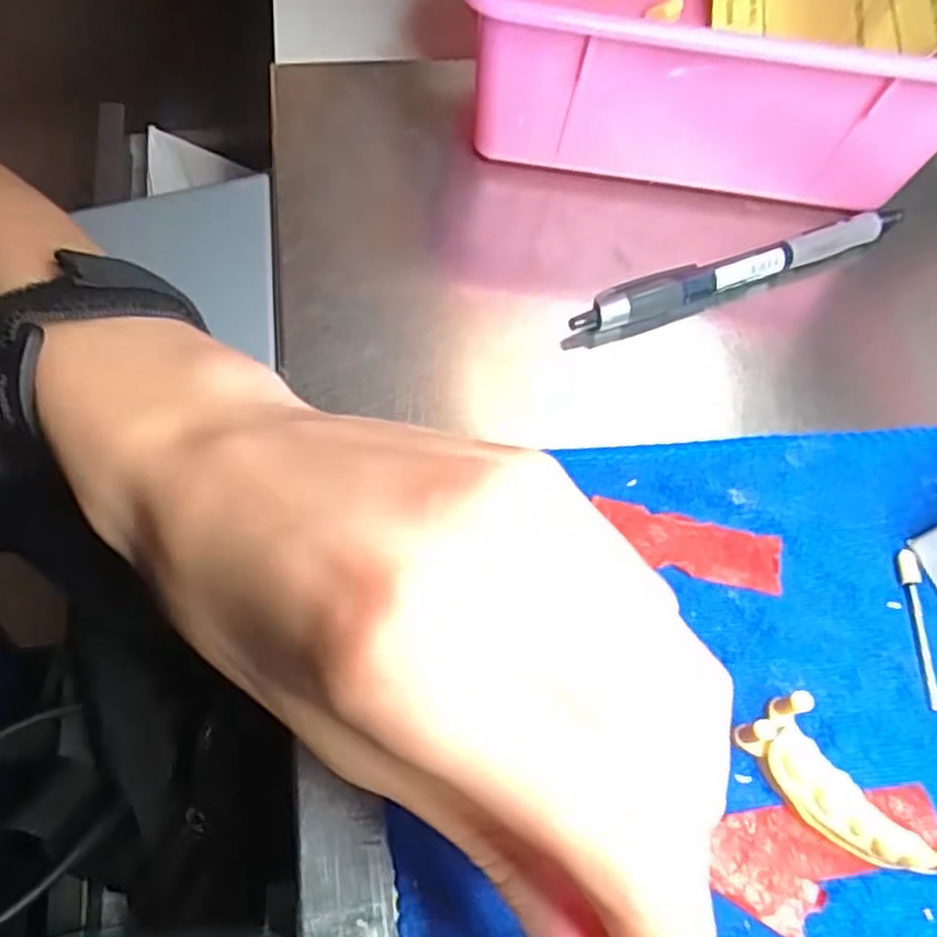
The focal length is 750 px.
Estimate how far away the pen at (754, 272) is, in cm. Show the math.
Edge pixels: (568, 324), (886, 230)
Real size parallel to the image plane ~ 11.9 cm
Size in pixels = sqrt((886 - 568)**2 + (324 - 230)**2) = 332 px
Distance = focal length * real size / size in pixels = 750 * 11.9 / 332 = 26.9 cm
